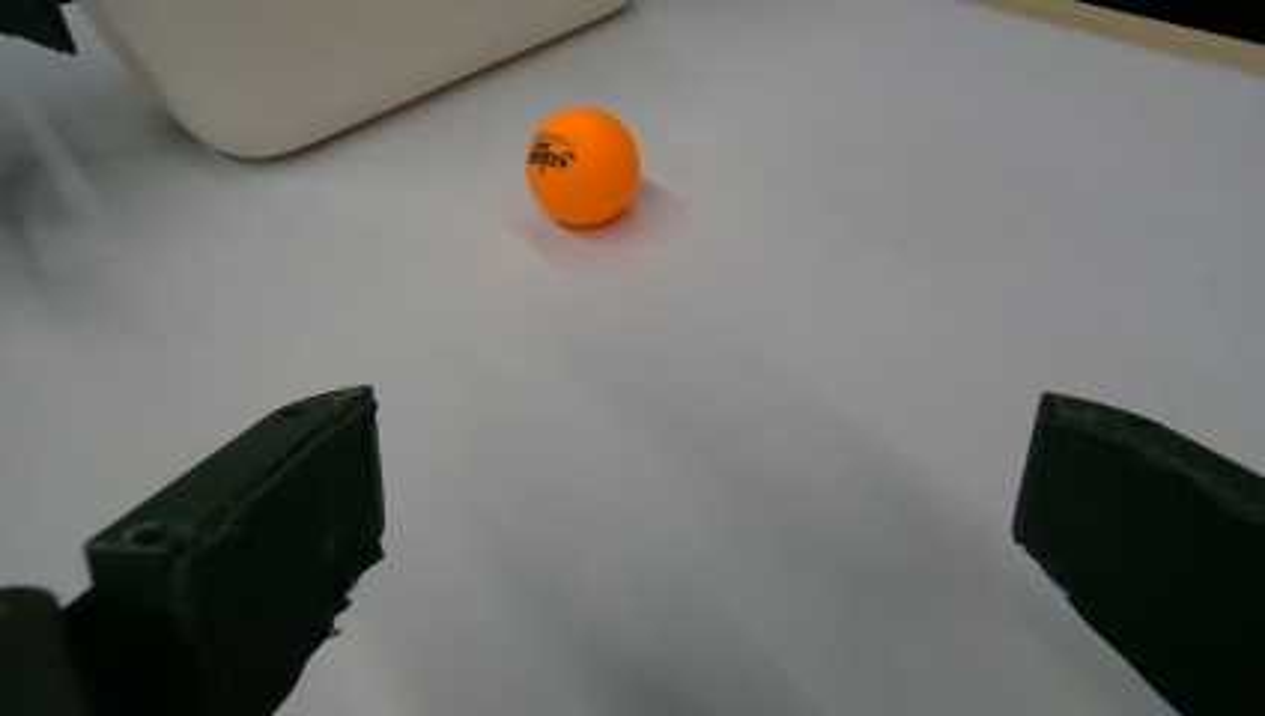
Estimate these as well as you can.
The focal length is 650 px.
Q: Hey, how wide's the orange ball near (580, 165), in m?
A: Approx. 0.038 m
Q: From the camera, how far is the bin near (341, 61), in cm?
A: Approx. 26.5 cm
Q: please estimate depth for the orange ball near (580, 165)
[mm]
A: Approx. 212 mm
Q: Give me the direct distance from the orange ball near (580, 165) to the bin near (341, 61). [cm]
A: Approx. 13.0 cm
